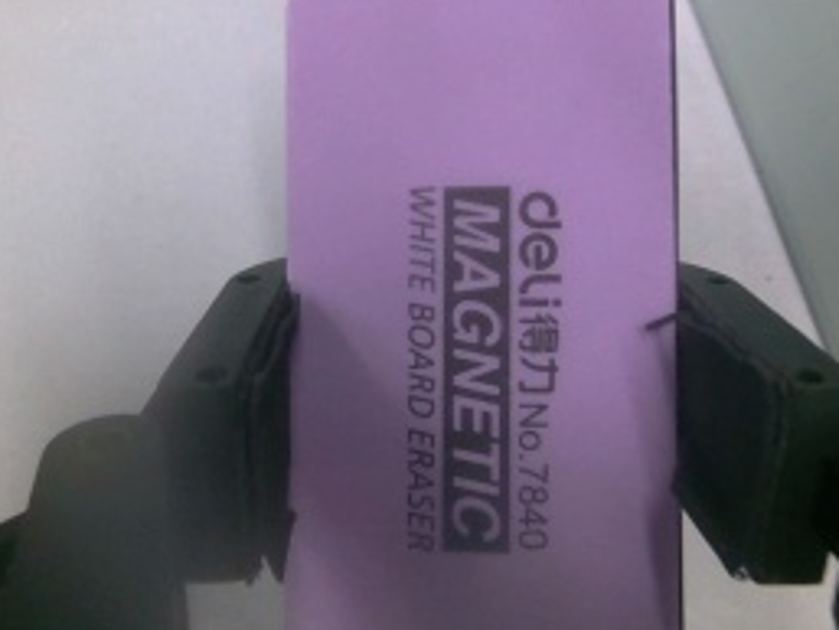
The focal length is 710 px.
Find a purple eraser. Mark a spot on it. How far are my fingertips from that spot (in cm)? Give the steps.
Where the fingertips would meet: pixel (465, 321), depth ≈ 11.2 cm
Purple eraser: pixel (484, 540), depth ≈ 8.7 cm
Forward = object depth - fingertip depth = 8.7 - 11.2 = -2.5 cm
Right of the fingertips ≈ 0.0 cm
Down from the fingertips ≈ 2.5 cm
Total distance = √(forward² + right² + down²) = √((-2.5)² + 0.0² + 2.5²) = 3.5 cm
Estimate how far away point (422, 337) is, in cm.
8.9
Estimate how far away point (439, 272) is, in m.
0.089
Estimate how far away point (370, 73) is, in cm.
9.1
